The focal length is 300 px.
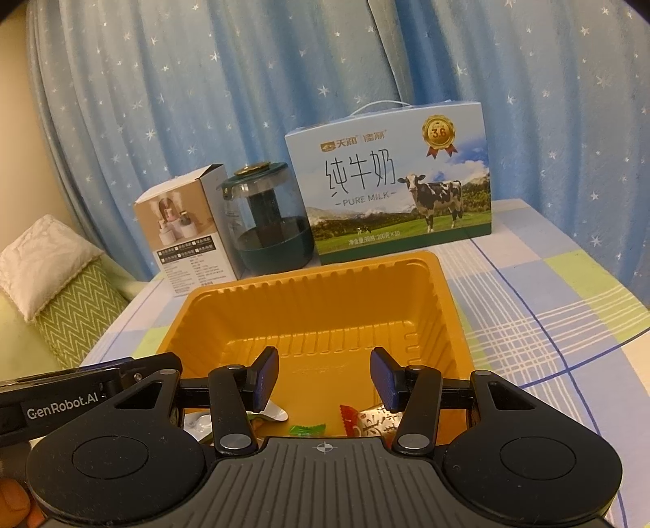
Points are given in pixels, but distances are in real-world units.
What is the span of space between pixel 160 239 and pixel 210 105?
0.444 m

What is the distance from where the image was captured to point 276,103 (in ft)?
2.028

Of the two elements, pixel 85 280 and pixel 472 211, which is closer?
pixel 472 211

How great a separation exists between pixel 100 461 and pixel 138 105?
3.405ft

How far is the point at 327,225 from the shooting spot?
16.95 inches

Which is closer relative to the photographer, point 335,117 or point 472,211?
point 472,211

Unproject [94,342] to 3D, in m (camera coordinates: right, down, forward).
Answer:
(-0.853, 0.228, 0.870)

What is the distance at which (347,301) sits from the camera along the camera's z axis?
12.10 inches

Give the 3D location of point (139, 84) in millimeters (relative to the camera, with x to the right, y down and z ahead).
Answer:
(-576, -609, 662)

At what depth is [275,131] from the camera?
65.5 cm

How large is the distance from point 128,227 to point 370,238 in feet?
3.493

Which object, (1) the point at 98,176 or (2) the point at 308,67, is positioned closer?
(2) the point at 308,67

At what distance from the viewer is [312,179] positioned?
1.304ft

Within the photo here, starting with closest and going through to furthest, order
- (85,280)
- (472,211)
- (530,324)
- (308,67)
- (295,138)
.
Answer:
1. (530,324)
2. (295,138)
3. (472,211)
4. (308,67)
5. (85,280)

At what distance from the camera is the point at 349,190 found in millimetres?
403

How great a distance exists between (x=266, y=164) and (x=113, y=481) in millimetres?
437

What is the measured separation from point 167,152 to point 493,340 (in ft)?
3.133

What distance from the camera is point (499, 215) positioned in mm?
466

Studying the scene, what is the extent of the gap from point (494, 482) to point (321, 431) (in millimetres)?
209

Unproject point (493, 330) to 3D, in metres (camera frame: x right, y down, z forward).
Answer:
(0.172, 0.051, 0.273)

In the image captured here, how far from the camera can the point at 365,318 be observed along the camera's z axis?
12.35 inches

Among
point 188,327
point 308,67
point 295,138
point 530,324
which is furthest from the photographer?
point 308,67

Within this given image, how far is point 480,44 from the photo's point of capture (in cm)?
38.8
